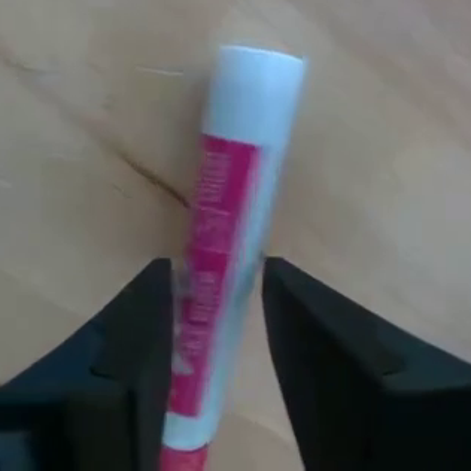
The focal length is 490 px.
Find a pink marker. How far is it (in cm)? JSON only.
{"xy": [258, 79], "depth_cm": 9.6}
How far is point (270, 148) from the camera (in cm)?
10.0
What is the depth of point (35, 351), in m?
0.132
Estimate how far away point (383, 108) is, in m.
0.120
